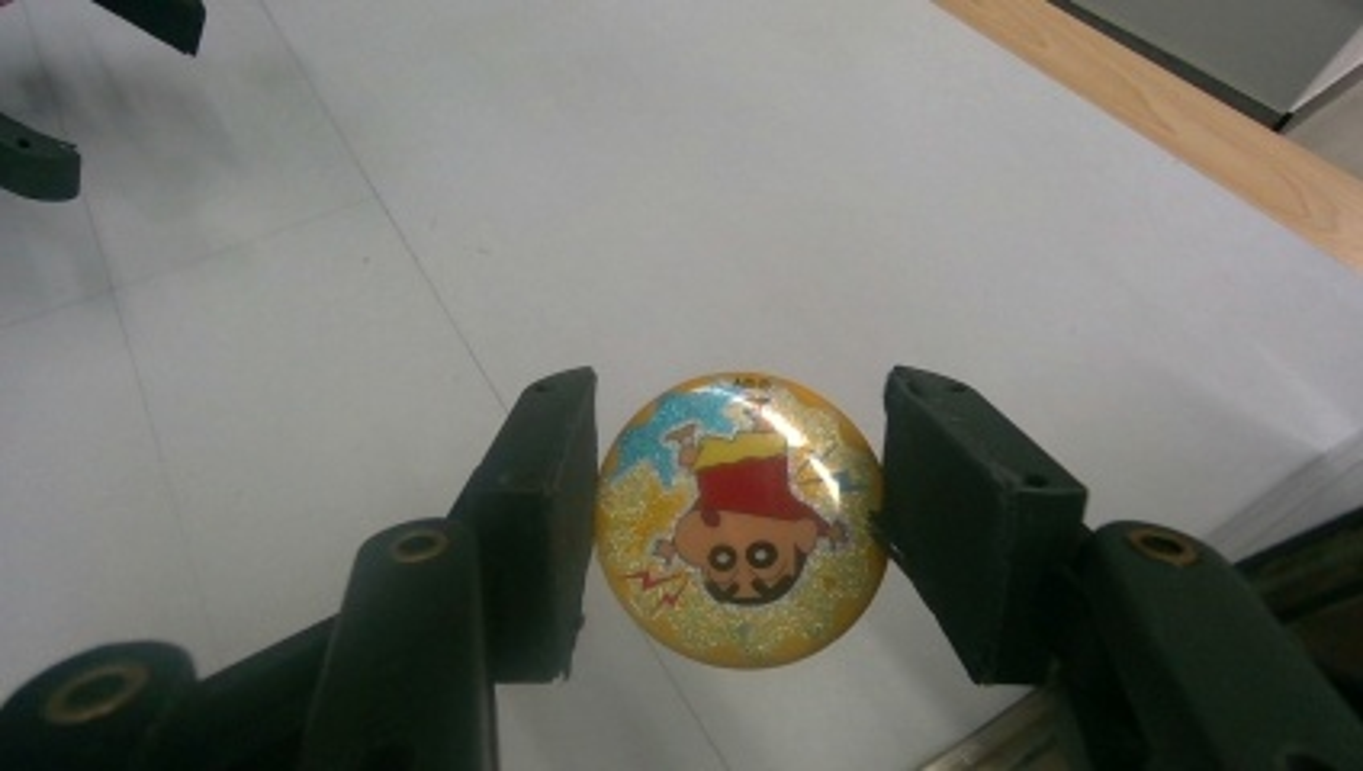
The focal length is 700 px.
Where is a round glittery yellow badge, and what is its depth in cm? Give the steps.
Location: (740, 554)
Edge pixels: (740, 374), (740, 666)
Apparent size = 666 − 374 = 292 px
Real size ≈ 3.6 cm
Distance = focal length × real size / apparent size = 700 × 3.6 / 292 = 8.6 cm
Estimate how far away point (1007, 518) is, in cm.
6.7
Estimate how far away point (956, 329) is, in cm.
24.2
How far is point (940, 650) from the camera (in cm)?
18.0
